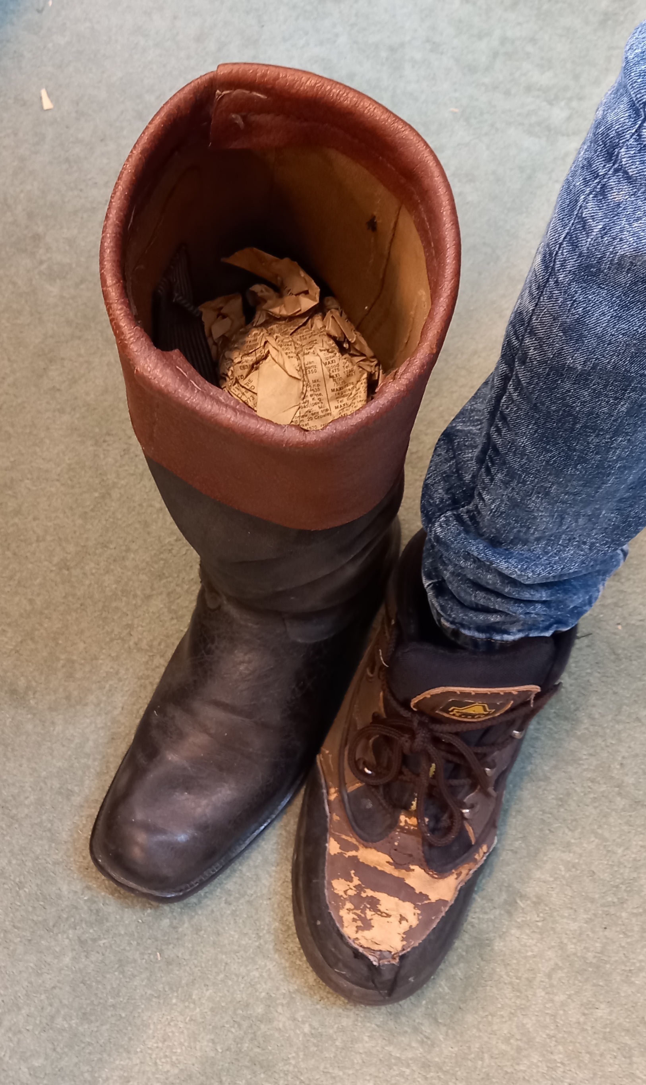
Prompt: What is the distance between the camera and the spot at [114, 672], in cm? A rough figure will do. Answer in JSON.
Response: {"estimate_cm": 66}

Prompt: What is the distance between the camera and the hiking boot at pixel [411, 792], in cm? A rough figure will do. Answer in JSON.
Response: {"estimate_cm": 57}

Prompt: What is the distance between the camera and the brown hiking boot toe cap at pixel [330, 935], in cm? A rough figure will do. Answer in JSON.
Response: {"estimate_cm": 56}

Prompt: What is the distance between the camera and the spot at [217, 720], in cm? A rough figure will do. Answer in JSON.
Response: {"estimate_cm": 58}

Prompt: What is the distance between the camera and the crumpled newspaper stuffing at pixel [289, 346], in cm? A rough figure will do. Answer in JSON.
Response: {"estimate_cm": 54}

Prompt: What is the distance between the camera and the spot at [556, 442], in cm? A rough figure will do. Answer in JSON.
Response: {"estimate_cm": 42}

